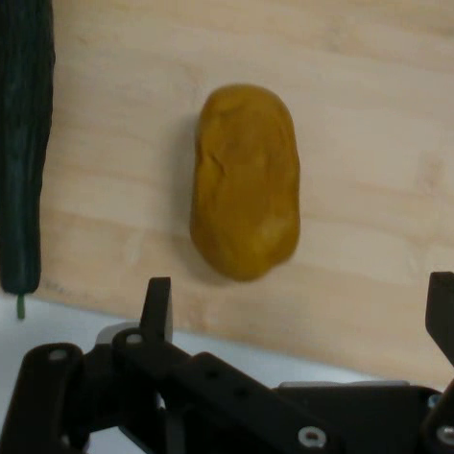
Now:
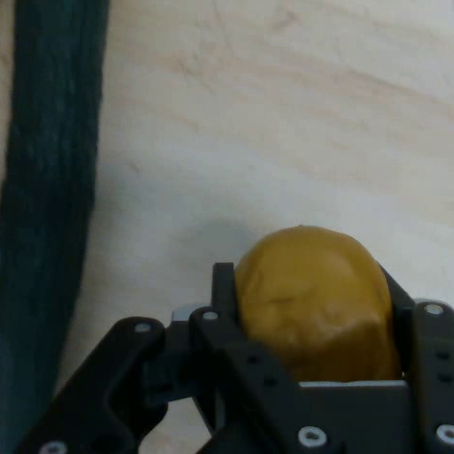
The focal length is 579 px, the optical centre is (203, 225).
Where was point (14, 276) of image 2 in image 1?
[4, 105]
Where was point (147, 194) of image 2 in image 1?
[98, 58]
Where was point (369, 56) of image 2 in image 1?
out of view
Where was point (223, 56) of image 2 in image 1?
out of view
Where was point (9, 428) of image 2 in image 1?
[12, 223]
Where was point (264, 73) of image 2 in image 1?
out of view
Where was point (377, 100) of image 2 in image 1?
out of view
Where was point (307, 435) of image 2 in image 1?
on the gripper
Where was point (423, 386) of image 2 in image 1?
on the gripper
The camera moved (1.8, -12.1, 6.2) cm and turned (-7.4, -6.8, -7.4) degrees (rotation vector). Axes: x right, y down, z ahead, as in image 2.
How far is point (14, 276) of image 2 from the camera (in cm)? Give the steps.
In image 1: (4, 105)
Lens distortion: small
Without the rotation = (4, 105) rotated by (7.4, 6.8, 7.4) degrees = (94, 9)
Parallax in y = 9 - 276 = -267 px
Pixels from centre = 9 - 225 = -216 px
Depth = (focal length * move down - pixels from centre * move ahead) / parallax = (579 * (-12.1) - (-216) * 6.2) / (-267) = (-7005.9 - (-1339.2)) / (-267) = -5666.7 / (-267) = 21.2 cm
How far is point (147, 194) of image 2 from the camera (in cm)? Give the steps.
In image 1: (98, 58)
Lens distortion: small
Without the rotation = (98, 58) rotated by (7.4, 6.8, 7.4) degrees = (192, -32)
Parallax in y = -32 - 194 = -226 px
Pixels from centre = -32 - 225 = -257 px
Depth = (focal length * move down - pixels from centre * move ahead) / parallax = (579 * (-12.1) - (-257) * 6.2) / (-226) = (-7005.9 - (-1593.4)) / (-226) = -5412.5 / (-226) = 23.9 cm
